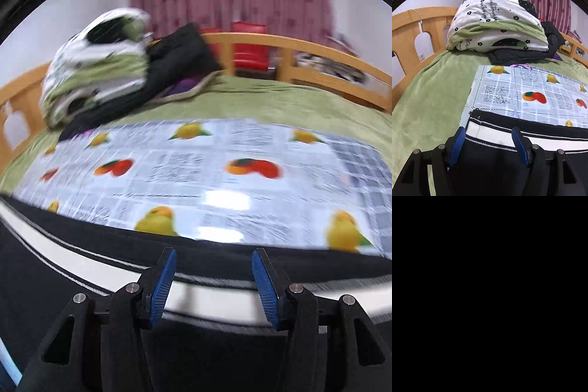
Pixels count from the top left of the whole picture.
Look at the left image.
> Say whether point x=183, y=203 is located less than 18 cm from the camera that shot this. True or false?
False
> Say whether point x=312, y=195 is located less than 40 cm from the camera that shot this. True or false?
True
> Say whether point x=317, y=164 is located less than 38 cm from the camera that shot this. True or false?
True
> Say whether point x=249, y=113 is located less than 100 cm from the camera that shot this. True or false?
True
